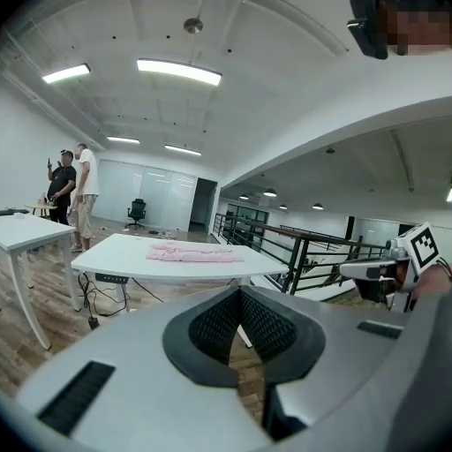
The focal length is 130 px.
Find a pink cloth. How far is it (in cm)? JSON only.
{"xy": [171, 252], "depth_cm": 68.4}
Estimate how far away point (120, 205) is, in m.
4.381
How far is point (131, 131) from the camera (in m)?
3.946
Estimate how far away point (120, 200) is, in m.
4.369
